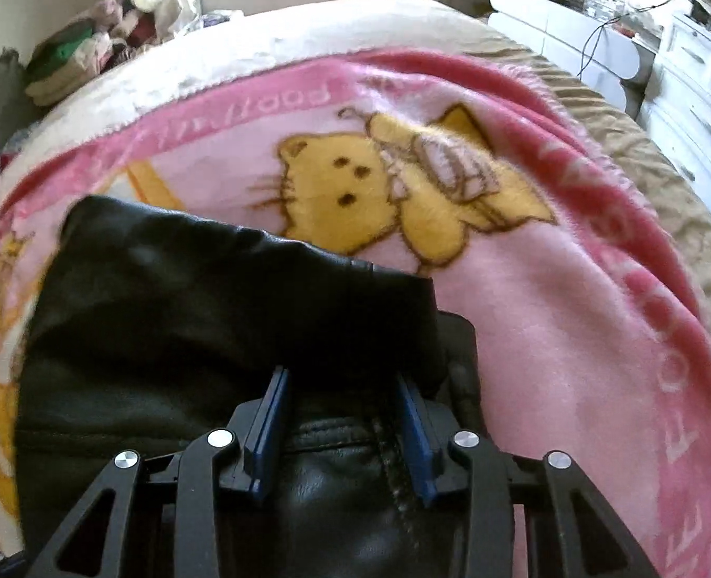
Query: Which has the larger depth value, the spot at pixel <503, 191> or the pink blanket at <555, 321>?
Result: the spot at pixel <503, 191>
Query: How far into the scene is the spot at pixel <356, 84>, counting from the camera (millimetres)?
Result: 332 millimetres
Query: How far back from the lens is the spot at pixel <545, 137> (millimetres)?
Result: 216 millimetres
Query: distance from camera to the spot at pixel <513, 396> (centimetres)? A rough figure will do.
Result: 14 centimetres
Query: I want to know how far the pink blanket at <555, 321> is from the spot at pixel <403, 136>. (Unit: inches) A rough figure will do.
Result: 8 inches
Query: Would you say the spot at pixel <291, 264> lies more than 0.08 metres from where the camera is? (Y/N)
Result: Y
